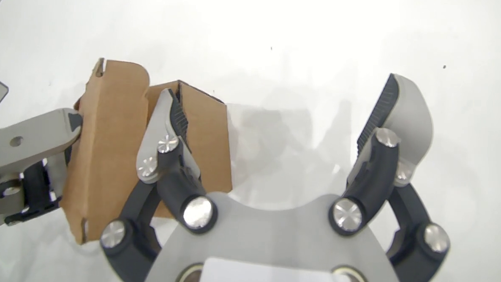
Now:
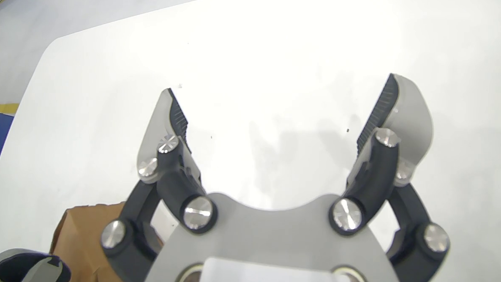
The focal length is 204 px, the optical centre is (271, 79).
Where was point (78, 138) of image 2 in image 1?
[85, 28]
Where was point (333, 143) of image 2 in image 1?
[428, 77]
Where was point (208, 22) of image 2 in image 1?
out of view
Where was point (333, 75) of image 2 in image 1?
[432, 8]
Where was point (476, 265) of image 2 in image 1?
out of view
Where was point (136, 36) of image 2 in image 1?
out of view
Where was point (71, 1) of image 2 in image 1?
out of view
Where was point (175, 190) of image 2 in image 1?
on the gripper
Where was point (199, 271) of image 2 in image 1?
on the gripper
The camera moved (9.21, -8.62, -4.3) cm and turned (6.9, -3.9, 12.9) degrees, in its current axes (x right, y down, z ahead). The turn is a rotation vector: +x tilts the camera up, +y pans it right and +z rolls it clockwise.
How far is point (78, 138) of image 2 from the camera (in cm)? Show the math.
Same point in image 1: (85, 28)
Lens distortion: too large to triangulate
Estimated depth ≈ 34.3 cm
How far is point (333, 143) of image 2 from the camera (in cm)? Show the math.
Same point in image 1: (428, 77)
Lens distortion: small
With the camera's turn undone = (428, 77) rotated by (-6.9, 3.9, -12.9) degrees = (449, 63)
Shift in x = 449 − 333 = 116 px
Pixels from centre = 449 − 271 = 178 px
Depth = (focal length × move right − pixels from centre × move ahead) ÷ shift = (204 × 9.21 − 178 × (-4.3)) ÷ 116 = (1878.84 − (-765.4)) ÷ 116 = 2644.24 ÷ 116 = 22.8 cm
